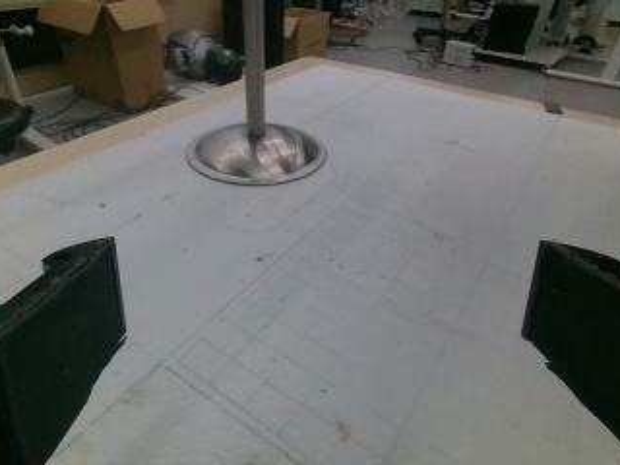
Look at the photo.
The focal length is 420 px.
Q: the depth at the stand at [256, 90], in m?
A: Roughly 0.415 meters
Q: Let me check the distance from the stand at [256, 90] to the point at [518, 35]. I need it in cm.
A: Roughly 301.2 centimeters
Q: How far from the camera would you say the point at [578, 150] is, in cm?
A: Roughly 51.1 centimeters
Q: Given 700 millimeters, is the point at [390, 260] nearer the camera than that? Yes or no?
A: Yes
